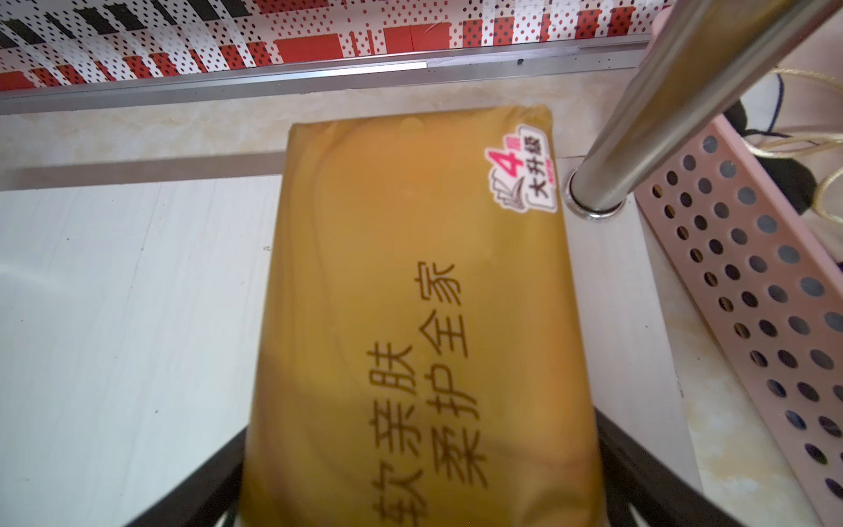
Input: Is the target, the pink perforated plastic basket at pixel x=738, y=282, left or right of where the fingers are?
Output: right
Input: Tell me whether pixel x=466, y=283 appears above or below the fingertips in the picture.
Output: above
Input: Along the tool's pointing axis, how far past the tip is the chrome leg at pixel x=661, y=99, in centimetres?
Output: 4.3 centimetres
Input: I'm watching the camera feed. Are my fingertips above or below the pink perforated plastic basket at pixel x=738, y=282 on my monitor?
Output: below
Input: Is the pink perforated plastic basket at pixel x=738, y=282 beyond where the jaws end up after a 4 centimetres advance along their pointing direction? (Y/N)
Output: Y
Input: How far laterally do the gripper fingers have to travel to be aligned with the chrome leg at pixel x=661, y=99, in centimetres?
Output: right: 7.5 centimetres
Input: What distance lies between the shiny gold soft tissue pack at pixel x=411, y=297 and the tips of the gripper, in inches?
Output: 2.0 inches
